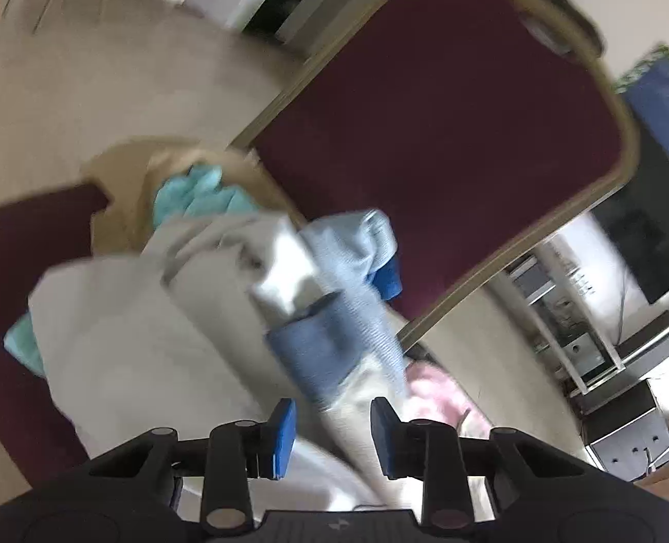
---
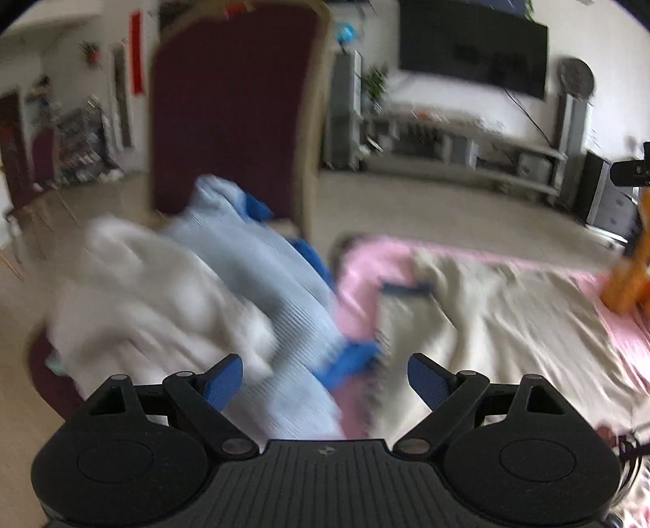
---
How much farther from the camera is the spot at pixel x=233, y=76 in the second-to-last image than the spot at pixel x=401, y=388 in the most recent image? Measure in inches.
71 in
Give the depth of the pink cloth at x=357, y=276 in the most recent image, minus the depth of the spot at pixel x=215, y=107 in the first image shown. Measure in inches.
-47 in
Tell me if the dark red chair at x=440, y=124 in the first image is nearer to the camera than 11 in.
No
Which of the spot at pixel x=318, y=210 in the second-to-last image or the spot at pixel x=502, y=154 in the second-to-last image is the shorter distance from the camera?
The spot at pixel x=502, y=154 in the second-to-last image
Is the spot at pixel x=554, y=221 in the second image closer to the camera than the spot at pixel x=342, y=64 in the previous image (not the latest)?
No
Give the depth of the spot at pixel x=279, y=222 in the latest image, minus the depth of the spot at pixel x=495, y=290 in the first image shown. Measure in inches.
-75 in
